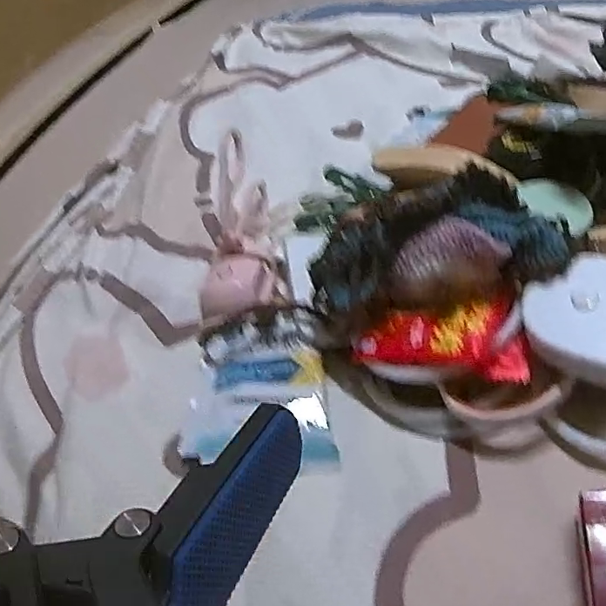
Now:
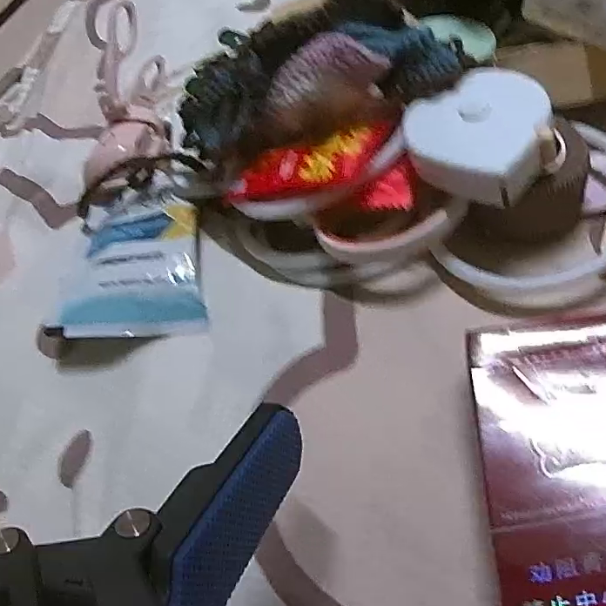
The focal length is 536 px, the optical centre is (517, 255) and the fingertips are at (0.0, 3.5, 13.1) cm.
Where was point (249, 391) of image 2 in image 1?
[382, 530]
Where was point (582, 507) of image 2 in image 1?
out of view
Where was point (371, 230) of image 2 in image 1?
[488, 393]
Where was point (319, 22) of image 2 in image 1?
[443, 204]
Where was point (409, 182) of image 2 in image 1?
[525, 357]
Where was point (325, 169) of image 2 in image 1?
[454, 344]
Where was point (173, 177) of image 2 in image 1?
[298, 324]
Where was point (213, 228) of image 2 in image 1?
[338, 375]
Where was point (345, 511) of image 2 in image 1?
out of view
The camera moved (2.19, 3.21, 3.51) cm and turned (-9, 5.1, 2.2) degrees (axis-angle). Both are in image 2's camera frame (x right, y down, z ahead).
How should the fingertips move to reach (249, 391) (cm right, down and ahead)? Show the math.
Same point in image 1: (382, 530)
Lens distortion: too large to triangulate
Depth ≈ 15.0 cm
Right of the camera ≈ -8.4 cm
Down from the camera ≈ 4.3 cm
From the fingertips = (right, down, depth) - fingertips = (-8.4, 4.3, 15.0) - (0.0, 3.5, 13.1) = (-8.4, 0.8, 1.9) cm
Would the fingertips close on that exact spot? no
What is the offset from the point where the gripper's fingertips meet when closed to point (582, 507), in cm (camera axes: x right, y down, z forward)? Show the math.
Same point in image 1: out of view, so can't triangulate
Depth ≈ 11.1 cm
Right of the camera ≈ 1.5 cm
Down from the camera ≈ 5.7 cm
From the fingertips = (right, down, depth) - fingertips = (1.5, 5.7, 11.1) - (0.0, 3.5, 13.1) = (1.5, 2.2, -2.0) cm
Would the fingertips close on that exact spot? maybe
